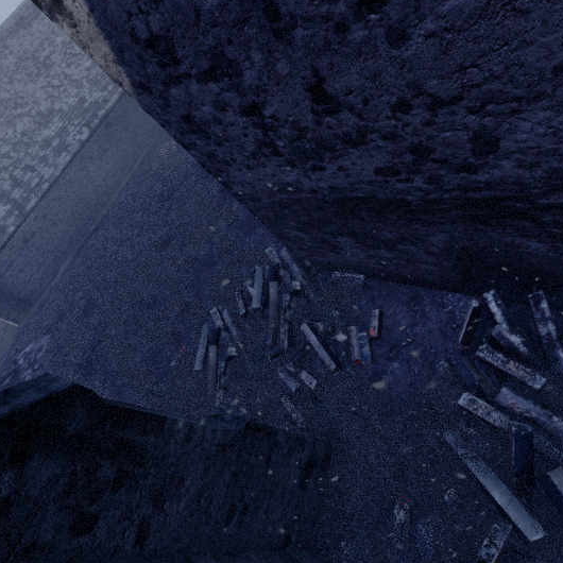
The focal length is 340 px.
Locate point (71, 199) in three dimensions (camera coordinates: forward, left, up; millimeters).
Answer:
(21066, 12459, 4872)

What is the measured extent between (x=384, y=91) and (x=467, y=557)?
4721 mm

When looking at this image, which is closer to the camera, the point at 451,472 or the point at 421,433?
the point at 451,472

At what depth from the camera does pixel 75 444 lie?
2433mm

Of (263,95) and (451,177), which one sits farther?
(263,95)

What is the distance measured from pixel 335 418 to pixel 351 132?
4.02 meters

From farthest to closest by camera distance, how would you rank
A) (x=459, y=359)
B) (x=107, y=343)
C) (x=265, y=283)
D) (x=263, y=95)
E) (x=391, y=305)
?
(x=107, y=343) > (x=265, y=283) > (x=391, y=305) > (x=459, y=359) > (x=263, y=95)

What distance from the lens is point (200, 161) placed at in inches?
223

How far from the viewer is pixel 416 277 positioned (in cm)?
550

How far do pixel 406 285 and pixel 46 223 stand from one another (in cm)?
2174

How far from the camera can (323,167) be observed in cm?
400

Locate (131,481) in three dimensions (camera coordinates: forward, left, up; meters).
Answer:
(2.70, 1.18, -1.59)

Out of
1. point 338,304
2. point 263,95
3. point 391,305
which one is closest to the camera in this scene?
point 263,95

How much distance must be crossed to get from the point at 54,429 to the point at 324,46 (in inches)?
132

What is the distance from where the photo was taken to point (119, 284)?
42.0 feet

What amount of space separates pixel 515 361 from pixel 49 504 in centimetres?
478

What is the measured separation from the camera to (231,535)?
3409mm

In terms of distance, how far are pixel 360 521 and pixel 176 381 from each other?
501 centimetres

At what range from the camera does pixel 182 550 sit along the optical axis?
299 cm

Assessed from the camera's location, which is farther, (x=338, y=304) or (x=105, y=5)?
(x=338, y=304)

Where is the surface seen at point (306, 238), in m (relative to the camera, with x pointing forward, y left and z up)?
(6.23, -0.47, 0.78)

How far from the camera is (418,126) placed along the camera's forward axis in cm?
284

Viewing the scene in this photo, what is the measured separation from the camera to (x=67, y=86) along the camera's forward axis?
21658 millimetres
